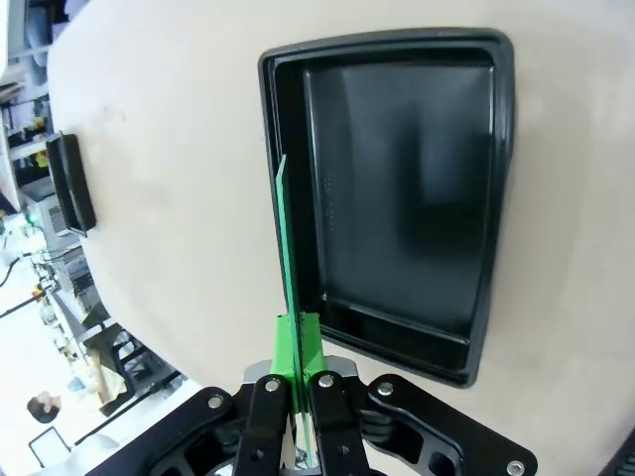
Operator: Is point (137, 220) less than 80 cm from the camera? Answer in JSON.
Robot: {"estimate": true}
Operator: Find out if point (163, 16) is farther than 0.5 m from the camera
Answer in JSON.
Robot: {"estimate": false}
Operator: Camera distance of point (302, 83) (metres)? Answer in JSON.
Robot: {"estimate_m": 0.206}
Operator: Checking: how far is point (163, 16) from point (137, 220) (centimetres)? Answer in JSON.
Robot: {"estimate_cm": 26.0}
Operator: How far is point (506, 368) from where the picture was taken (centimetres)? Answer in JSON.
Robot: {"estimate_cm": 20.1}
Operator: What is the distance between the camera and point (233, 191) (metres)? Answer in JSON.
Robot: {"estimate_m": 0.290}
